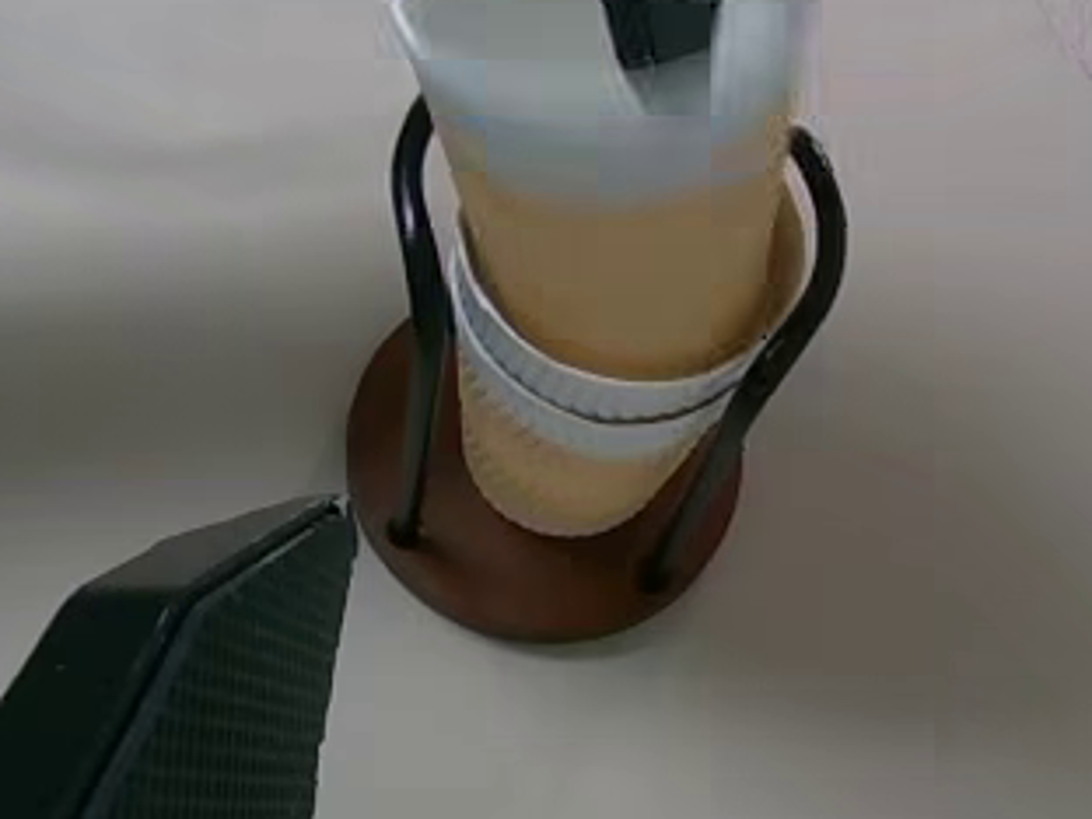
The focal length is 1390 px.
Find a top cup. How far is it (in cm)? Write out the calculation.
Location: (621, 194)
Opposite edges: (430, 106), (782, 146)
Size in the image = sqrt((782 - 430)^2 + (146 - 106)^2) = 354 px
Real size ≈ 5.9 cm
Distance from the camera = focal length * real size / size in the image = 1390 * 5.9 / 354 = 23.2 cm
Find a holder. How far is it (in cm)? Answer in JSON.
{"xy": [512, 586], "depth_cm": 34.4}
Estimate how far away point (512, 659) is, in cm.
34.2
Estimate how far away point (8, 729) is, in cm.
6.7
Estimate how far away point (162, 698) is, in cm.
6.9
